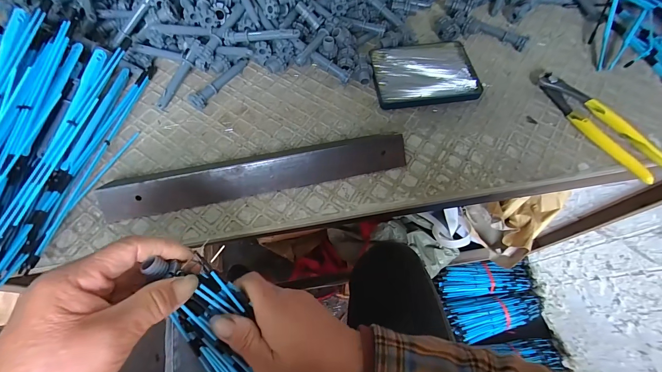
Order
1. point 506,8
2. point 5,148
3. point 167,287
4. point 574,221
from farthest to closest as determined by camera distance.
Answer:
point 574,221 → point 506,8 → point 5,148 → point 167,287

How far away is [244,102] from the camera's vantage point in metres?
0.377

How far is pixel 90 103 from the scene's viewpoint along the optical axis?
33.5cm

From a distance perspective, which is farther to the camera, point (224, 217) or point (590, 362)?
point (590, 362)

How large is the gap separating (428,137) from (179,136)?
0.962 ft

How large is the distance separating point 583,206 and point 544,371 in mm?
708

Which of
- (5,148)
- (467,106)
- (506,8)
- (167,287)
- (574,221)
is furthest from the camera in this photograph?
(574,221)

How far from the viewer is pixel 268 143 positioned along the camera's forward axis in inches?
13.86

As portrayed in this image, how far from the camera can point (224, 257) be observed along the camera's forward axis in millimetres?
1047

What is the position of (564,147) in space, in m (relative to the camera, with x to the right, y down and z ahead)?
(0.268, -0.045, 0.347)

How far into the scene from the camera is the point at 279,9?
38.2 cm

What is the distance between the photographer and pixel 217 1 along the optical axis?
1.249 feet

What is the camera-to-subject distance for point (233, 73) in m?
0.391

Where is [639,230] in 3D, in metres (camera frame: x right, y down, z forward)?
(0.661, 0.095, 0.645)

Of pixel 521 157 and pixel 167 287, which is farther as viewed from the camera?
pixel 521 157

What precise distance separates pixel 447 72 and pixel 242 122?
26.5 centimetres

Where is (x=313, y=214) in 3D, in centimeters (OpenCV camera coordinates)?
(-1.8, 3.0, 31.4)

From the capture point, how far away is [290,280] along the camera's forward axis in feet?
3.313

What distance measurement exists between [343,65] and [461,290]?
0.813m

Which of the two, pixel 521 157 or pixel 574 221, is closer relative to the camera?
pixel 521 157

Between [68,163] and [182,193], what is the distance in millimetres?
123

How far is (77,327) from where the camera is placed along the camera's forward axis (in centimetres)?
15.8
